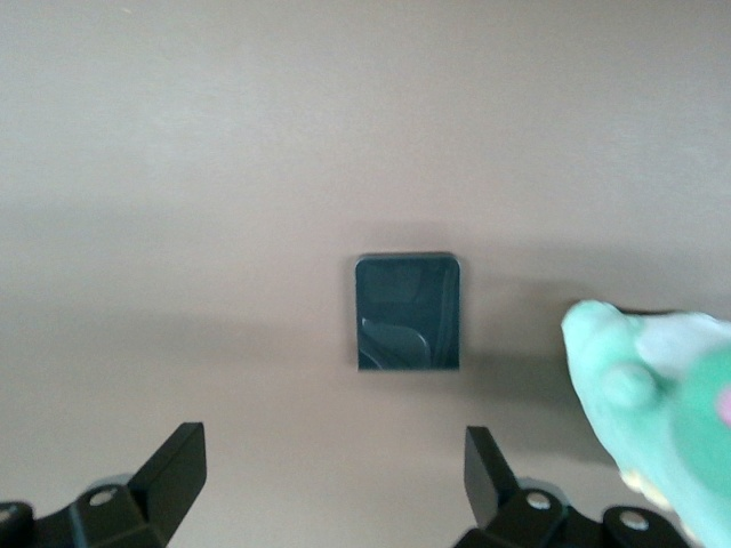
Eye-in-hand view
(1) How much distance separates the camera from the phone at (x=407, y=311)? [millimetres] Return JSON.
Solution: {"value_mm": 317}
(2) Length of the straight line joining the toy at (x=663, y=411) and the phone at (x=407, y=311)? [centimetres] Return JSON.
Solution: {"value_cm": 16.1}
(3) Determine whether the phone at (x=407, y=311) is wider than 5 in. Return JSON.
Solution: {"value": false}
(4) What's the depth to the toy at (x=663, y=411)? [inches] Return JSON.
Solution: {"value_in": 8.3}
